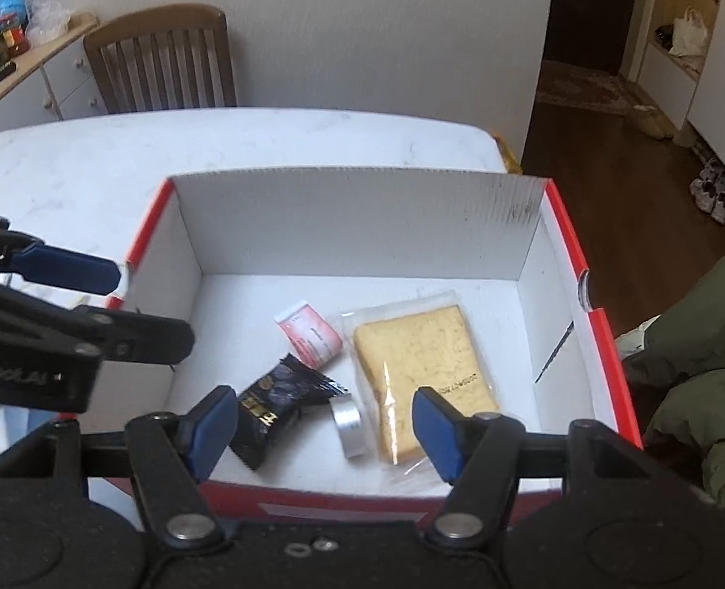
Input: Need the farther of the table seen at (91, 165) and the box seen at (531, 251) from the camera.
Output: the table
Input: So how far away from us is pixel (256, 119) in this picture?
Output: ~547 millimetres
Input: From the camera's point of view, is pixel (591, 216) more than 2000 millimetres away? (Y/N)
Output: N
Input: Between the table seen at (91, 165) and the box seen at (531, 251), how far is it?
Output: ~529 millimetres
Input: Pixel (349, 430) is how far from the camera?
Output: ~255 millimetres
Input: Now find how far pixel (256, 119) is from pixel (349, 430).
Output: ~441 millimetres
